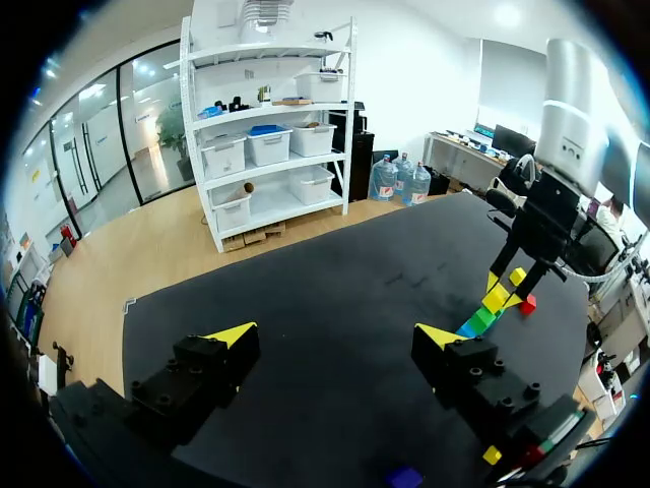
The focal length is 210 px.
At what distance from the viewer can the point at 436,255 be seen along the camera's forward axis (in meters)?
0.442

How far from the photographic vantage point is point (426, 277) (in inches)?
15.43

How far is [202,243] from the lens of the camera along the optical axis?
1539 mm

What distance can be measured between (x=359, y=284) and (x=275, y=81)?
1.765m

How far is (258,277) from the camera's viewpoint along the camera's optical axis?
37.4 centimetres

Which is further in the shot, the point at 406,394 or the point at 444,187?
the point at 444,187

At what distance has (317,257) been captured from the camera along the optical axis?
1.382 feet

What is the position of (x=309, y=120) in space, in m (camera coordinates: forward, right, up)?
(1.652, -0.226, 1.137)

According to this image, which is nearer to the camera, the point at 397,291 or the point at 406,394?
the point at 406,394

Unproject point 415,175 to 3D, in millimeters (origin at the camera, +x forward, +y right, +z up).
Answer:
(1881, 784, 706)

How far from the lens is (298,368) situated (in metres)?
0.253

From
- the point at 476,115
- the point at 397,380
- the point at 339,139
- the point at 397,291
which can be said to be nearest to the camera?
the point at 397,380

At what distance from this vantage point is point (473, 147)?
1.886m

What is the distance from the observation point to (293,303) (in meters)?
0.336

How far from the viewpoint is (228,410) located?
0.626 ft

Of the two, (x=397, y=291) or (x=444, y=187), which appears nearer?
(x=397, y=291)

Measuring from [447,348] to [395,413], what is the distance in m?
0.219

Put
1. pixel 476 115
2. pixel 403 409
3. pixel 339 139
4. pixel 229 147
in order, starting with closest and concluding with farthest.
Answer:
pixel 403 409
pixel 229 147
pixel 339 139
pixel 476 115

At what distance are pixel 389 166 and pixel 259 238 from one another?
1.376 m

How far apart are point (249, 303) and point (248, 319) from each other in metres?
0.032

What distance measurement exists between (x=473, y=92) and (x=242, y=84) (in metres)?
3.129

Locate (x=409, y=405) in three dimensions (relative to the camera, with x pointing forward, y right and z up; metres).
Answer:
(0.211, 0.098, -0.204)

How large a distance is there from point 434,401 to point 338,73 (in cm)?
162.7
